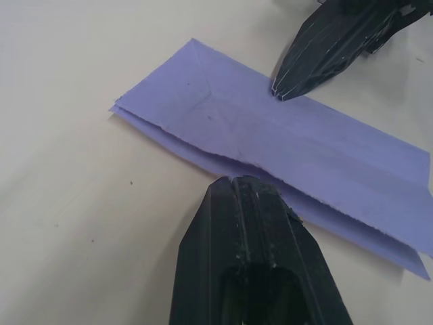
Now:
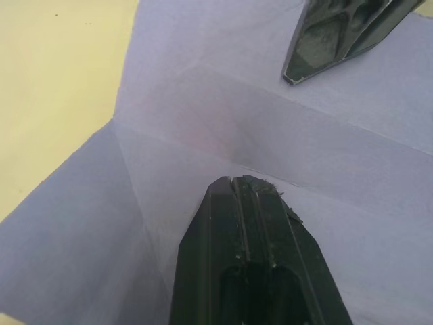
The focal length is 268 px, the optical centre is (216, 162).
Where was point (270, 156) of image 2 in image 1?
[323, 108]
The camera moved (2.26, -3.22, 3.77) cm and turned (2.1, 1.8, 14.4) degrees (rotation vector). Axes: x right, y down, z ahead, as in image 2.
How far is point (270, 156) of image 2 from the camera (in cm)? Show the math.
Same point in image 1: (323, 108)
Lens distortion: small
Corrected for the turn = (323, 108) rotated by (-2.1, -1.8, -14.4) degrees = (297, 95)
Shift in y = 95 - 156 = -61 px
Pixels from centre = 95 - 162 = -67 px
Depth = (focal length * move down - pixels from centre * move ahead) / shift = (268 * (-3.22) - (-67) * 3.77) / (-61) = (-862.96 - (-252.59)) / (-61) = -610.37 / (-61) = 10.0 cm
